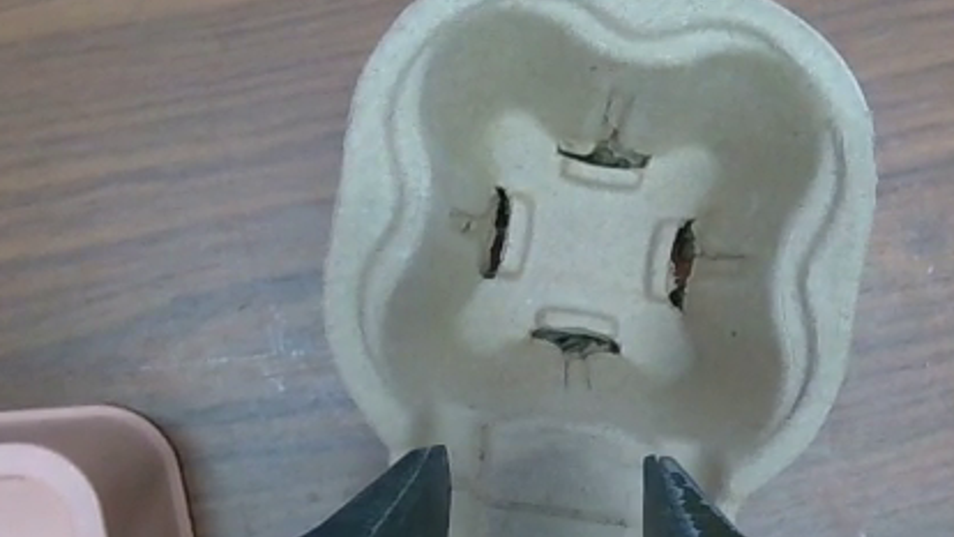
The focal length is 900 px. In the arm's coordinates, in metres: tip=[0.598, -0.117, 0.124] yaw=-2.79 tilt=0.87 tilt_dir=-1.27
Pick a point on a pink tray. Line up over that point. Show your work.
Pink tray: at (12, 535)
Spot straight below the gripper: (540, 451)
Error right in the picture ≈ -0.131 m
Error up in the picture ≈ -0.027 m
Picture right, in the arm's axes = (cos(yaw), sin(yaw)) = (cos(-2.79), sin(-2.79)) = (-0.939, -0.344)
Picture up, in the arm's axes = (-sin(yaw), cos(yaw)) = (0.344, -0.939)
Move = error right * picture right + error up * picture up = -0.131 * (-0.939, -0.344) + (-0.027) * (0.344, -0.939) = (0.114, 0.070) m
Goal = tip + move = (0.598, -0.117) + (0.114, 0.070) = (0.712, -0.047) m
Length of the move = sqrt(0.114^2 + 0.070^2) = 0.134 m
Lined up before the move (within 0.02 m)? 0.134 >= 0.02, so no
